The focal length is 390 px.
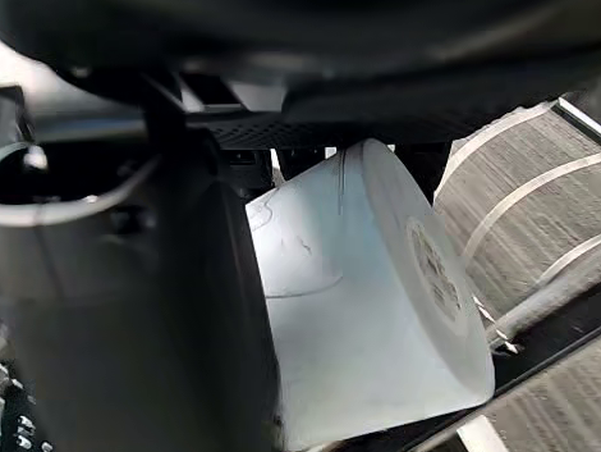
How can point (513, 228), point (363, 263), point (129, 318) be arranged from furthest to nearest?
point (513, 228) → point (363, 263) → point (129, 318)

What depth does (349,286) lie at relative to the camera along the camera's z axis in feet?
0.257

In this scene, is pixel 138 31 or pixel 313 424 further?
pixel 313 424

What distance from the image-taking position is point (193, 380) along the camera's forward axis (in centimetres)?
5.2

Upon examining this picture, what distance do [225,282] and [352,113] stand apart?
0.032 m

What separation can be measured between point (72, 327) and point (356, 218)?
0.052 metres

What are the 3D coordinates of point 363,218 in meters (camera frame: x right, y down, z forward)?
(0.013, -0.002, 0.078)

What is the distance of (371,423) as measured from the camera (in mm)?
84

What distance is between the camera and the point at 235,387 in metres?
0.058

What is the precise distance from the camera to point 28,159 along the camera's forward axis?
48mm

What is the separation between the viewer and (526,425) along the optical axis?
50.3 centimetres

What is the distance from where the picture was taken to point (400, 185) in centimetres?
9.5

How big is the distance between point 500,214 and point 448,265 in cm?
62.5

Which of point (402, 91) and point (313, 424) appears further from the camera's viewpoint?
point (313, 424)

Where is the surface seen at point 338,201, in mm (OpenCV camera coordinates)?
(8, -5, 82)

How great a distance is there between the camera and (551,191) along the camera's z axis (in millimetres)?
597

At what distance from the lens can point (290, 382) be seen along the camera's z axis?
83 millimetres

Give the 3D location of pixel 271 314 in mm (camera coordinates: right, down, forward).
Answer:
(-6, 19, 84)

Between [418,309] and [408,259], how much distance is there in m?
0.011

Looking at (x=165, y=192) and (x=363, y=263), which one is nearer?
(x=165, y=192)

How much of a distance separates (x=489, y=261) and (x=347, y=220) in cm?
63.7

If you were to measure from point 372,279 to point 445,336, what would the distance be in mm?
22

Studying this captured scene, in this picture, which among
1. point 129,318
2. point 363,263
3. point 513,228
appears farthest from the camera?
point 513,228
